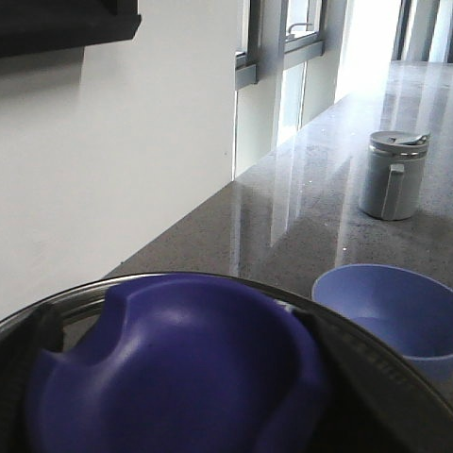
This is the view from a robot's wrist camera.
how big is the grey canister at (397, 153) lengthwise
Answer in inches. Format: JSON
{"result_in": 5.6}
please estimate depth for the light blue bowl at (410, 310)
Answer in inches. Format: JSON
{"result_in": 19.5}
Depth estimate for the grey canister at (397, 153), please. Answer in inches. Format: JSON
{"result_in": 27.5}
